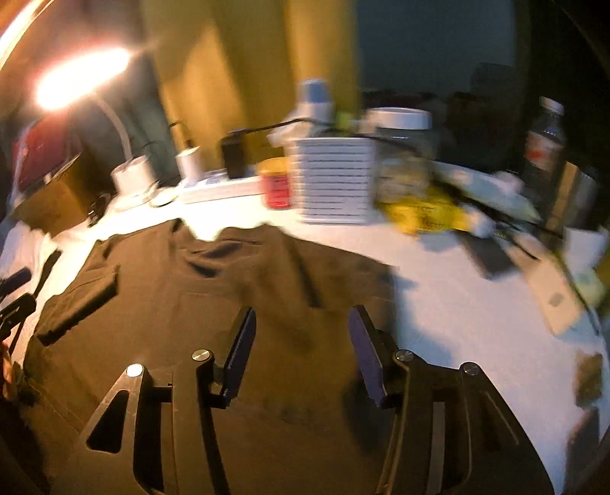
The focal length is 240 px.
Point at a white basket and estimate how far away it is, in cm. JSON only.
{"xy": [331, 172], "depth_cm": 25.3}
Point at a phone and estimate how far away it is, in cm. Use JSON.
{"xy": [490, 258], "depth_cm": 21.9}
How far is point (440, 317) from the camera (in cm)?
18.7
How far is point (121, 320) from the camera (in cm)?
19.9
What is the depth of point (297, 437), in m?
0.126
